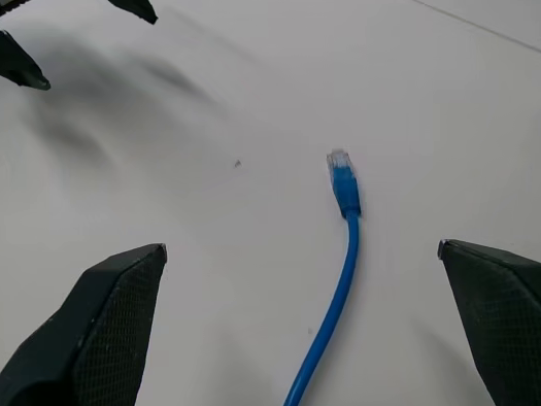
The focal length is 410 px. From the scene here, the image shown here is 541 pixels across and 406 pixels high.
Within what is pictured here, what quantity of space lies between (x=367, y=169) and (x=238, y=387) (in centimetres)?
12.6

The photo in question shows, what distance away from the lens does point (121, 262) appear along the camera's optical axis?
82mm

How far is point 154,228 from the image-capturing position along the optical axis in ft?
0.644

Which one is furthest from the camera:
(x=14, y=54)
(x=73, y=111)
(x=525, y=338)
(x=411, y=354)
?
(x=73, y=111)

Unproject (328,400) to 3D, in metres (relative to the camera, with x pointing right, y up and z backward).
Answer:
(0.020, -0.067, -0.136)

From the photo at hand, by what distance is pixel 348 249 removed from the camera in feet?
0.569

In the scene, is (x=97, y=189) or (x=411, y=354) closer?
(x=411, y=354)

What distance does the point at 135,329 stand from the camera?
0.078 meters

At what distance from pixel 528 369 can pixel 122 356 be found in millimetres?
70

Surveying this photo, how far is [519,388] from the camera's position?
0.070 m

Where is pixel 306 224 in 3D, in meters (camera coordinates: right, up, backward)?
(0.017, -0.010, -0.192)

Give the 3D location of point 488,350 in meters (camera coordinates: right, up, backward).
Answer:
(0.043, -0.029, -0.080)

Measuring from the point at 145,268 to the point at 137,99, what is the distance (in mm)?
209

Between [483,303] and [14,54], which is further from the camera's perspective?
[14,54]

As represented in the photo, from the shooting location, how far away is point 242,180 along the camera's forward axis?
0.702ft

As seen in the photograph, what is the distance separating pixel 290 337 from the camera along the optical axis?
15.2 centimetres

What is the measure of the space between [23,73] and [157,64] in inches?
4.40

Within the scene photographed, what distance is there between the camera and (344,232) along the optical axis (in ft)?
0.612

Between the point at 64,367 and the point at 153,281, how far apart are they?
37 millimetres

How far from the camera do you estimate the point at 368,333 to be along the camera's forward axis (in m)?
0.151

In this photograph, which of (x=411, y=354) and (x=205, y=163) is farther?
(x=205, y=163)

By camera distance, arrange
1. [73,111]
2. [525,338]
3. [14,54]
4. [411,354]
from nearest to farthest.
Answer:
1. [525,338]
2. [411,354]
3. [14,54]
4. [73,111]
